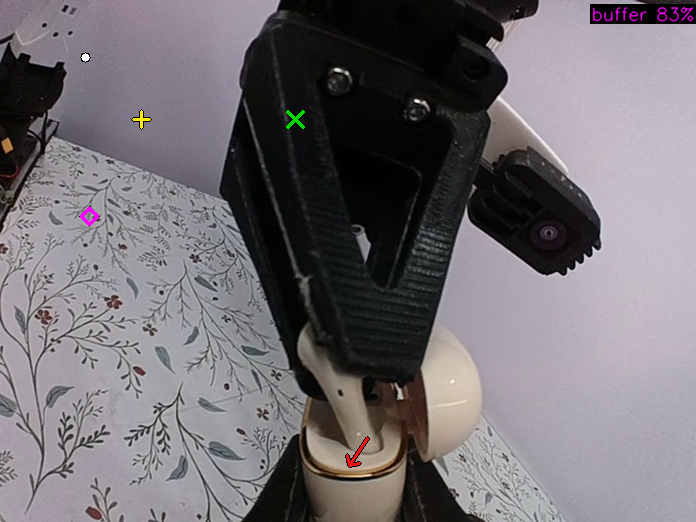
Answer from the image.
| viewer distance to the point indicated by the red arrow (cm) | 6.2 |
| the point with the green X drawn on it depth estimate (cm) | 6.9 |
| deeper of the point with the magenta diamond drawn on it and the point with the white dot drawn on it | point with the white dot drawn on it |
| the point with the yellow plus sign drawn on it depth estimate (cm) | 56.4 |
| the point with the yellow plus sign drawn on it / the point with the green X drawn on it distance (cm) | 65.4 |
